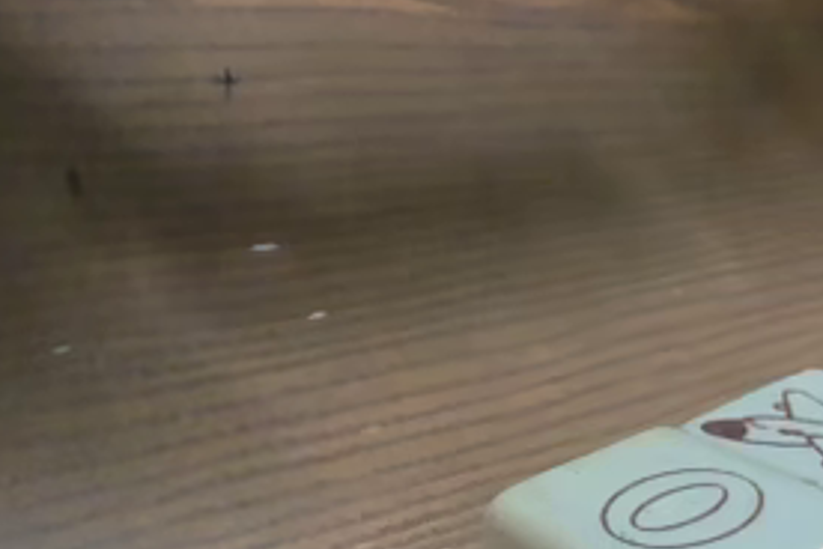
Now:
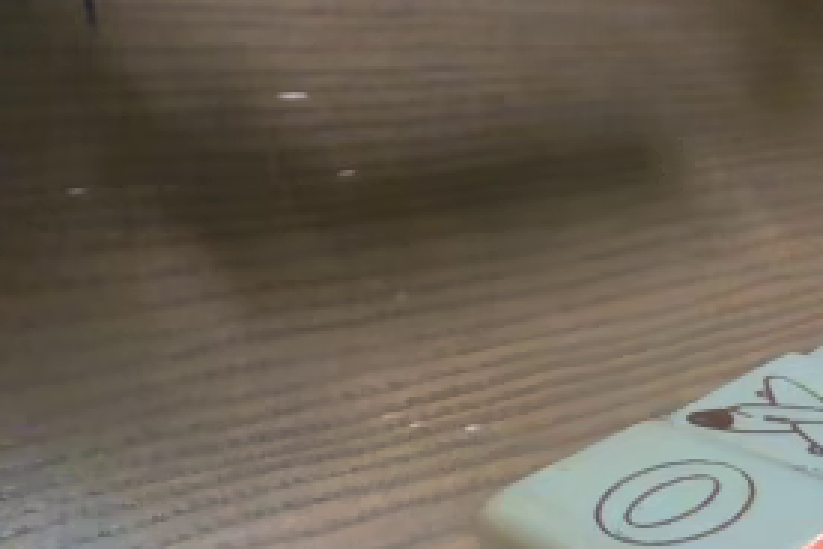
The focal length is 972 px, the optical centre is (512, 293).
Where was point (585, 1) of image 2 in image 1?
[542, 136]
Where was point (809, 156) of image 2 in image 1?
[766, 266]
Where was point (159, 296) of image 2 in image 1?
[141, 443]
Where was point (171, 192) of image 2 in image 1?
[152, 344]
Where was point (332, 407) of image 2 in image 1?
[309, 539]
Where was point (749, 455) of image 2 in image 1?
moved
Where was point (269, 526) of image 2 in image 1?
out of view
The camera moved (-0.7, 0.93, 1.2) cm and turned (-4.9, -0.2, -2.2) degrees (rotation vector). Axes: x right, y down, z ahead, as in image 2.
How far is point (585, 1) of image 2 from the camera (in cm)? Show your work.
In image 1: (542, 136)
Lens distortion: small
With the camera's turn undone = (542, 136) rotated by (4.9, 0.2, 2.2) degrees = (554, 51)
Parallax in y = 51 - 1 = 50 px
Pixels from centre = 51 - 293 = -242 px
Depth = (focal length * move down - pixels from centre * move ahead) / parallax = (972 * 0.93 - (-242) * 1.2) / 50 = (903.96 - (-290.4)) / 50 = 1194.36 / 50 = 23.9 cm
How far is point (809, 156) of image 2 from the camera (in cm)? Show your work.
In image 1: (766, 266)
Lens distortion: small
With the camera's turn undone = (766, 266) rotated by (4.9, 0.2, 2.2) degrees = (774, 192)
Parallax in y = 192 - 156 = 36 px
Pixels from centre = 192 - 293 = -101 px
Depth = (focal length * move down - pixels from centre * move ahead) / parallax = (972 * 0.93 - (-101) * 1.2) / 36 = (903.96 - (-121.2)) / 36 = 1025.16 / 36 = 28.5 cm
